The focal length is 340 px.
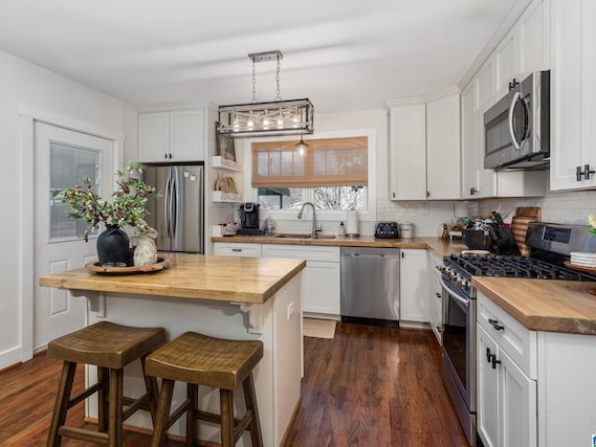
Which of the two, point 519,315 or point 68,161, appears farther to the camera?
point 68,161

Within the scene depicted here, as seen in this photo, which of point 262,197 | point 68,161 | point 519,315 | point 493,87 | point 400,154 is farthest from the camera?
point 262,197

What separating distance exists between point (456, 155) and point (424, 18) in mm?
1673

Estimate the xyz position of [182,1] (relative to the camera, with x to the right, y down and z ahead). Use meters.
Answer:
(-0.70, -1.35, 2.06)

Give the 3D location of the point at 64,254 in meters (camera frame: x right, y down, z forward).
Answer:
(-2.22, 0.30, 3.19)

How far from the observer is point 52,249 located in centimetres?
308

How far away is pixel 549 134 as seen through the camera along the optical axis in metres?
1.83

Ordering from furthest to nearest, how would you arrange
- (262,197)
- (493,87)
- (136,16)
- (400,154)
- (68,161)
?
(262,197)
(400,154)
(68,161)
(493,87)
(136,16)

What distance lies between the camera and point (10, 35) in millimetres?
2407

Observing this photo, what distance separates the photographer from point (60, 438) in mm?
1604

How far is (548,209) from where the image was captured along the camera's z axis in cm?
241

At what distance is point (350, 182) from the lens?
4.28 meters

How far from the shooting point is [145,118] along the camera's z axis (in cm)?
412

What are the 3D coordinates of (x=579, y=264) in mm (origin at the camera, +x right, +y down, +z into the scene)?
(1153, 168, 1436)

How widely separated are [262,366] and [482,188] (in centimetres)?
231

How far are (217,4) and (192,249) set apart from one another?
2616mm

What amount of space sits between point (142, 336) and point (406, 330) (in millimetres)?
2751

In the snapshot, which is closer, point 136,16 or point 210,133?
point 136,16

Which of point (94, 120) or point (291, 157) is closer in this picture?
point (94, 120)

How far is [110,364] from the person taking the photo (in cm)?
149

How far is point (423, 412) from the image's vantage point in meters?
2.13

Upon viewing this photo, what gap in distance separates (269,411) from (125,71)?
3.04 metres

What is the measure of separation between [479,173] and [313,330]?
215 cm
